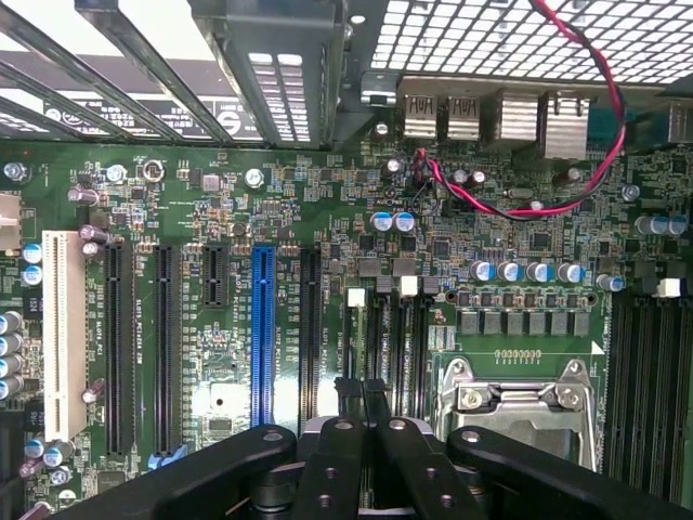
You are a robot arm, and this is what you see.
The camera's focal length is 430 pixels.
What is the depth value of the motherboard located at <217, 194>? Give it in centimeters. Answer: About 18.4 cm.
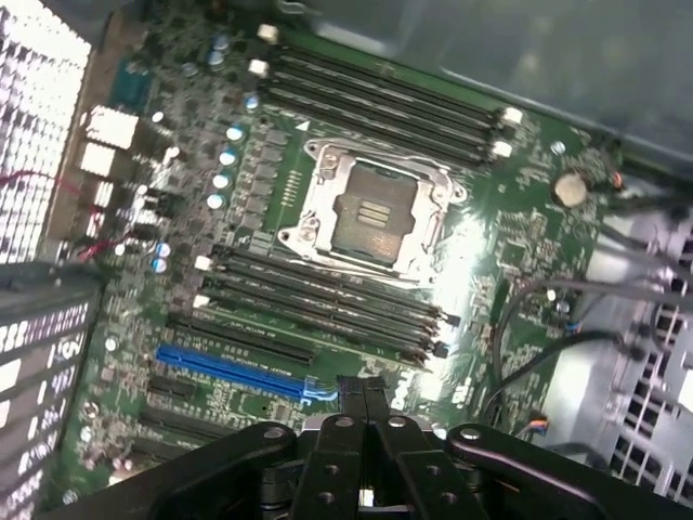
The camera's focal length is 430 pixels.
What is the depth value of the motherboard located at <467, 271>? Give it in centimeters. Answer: About 26.6 cm.
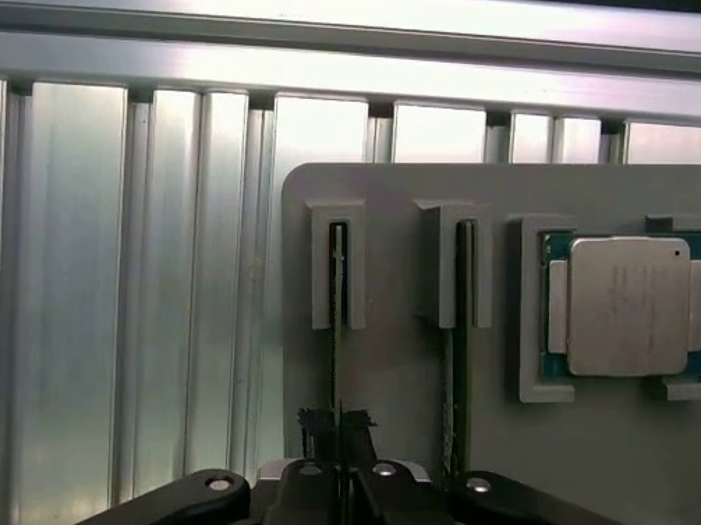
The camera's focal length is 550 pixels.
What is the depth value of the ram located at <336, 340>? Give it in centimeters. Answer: About 15.8 cm.
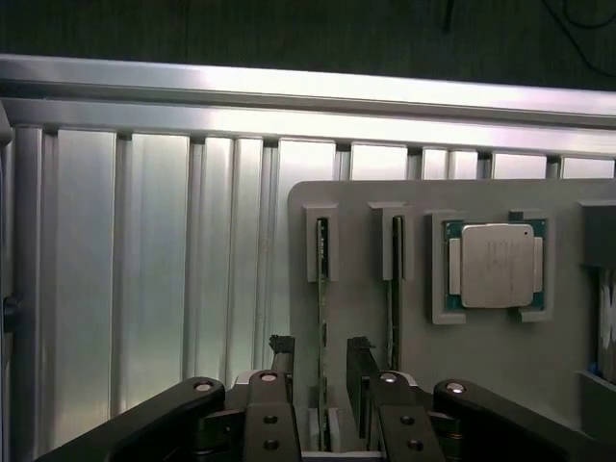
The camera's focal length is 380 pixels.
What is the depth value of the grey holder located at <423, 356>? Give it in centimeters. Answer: About 20.6 cm.
